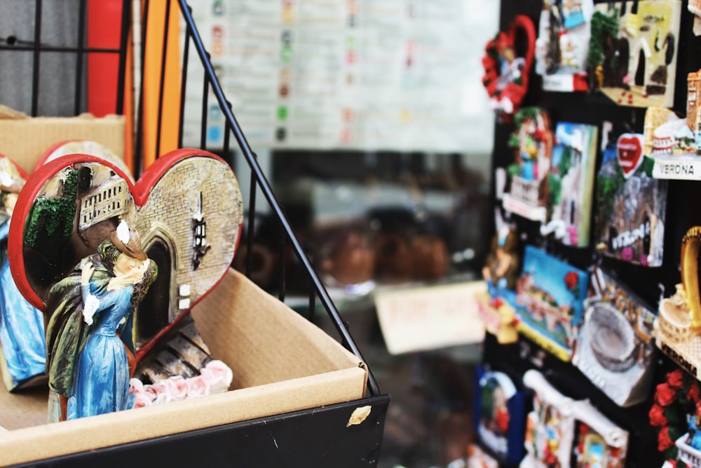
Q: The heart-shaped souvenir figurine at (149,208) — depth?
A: 47.0 cm.
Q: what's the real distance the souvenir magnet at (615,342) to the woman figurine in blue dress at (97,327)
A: 24.2 cm.
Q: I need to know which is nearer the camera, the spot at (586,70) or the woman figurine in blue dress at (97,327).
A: The woman figurine in blue dress at (97,327).
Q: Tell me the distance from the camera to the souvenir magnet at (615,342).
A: 54.5 cm.
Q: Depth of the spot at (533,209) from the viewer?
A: 59.4 cm.
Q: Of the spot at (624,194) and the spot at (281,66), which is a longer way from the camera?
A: The spot at (281,66).
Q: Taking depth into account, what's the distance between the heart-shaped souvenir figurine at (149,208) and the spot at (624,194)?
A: 21.2 cm.
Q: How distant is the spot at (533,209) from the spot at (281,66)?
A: 23.8 cm.
